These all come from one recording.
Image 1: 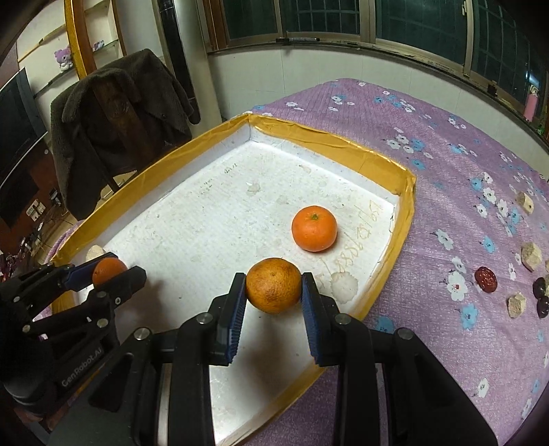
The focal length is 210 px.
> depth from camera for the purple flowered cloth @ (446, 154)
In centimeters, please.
The purple flowered cloth @ (446, 154) sits about 22.3 centimetres away.
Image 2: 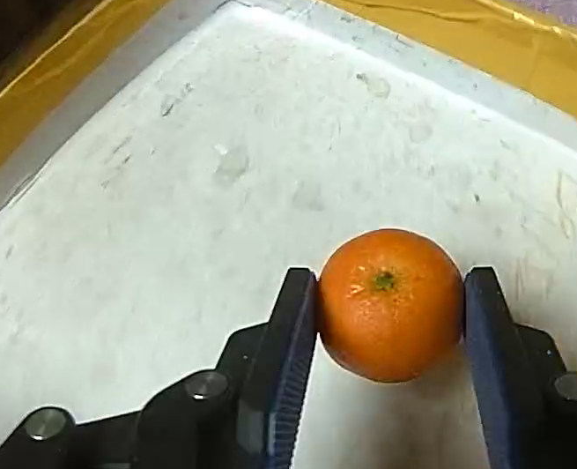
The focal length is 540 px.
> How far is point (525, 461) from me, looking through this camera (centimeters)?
It's roughly 6.4 centimetres from the lens.
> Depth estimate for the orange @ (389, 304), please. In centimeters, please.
Roughly 10.3 centimetres from the viewpoint.
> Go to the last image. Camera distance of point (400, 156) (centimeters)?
It's roughly 17.9 centimetres from the lens.
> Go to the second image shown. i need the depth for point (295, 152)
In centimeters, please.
About 19.1 centimetres from the camera.
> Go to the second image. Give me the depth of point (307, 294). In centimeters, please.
Somewhere near 10.9 centimetres.
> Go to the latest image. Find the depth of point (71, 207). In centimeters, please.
Point (71, 207) sits about 20.8 centimetres away.
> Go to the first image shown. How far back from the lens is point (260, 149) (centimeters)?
24.8 centimetres, roughly.
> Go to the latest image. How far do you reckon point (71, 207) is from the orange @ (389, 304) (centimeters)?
Just about 15.2 centimetres.
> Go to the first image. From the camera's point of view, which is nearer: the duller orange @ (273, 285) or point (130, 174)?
The duller orange @ (273, 285) is the nearer one.
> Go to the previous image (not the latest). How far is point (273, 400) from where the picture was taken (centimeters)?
Maybe 9.1 centimetres.
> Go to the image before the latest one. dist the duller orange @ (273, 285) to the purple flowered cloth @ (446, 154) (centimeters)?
Straight line: 31.9 centimetres.
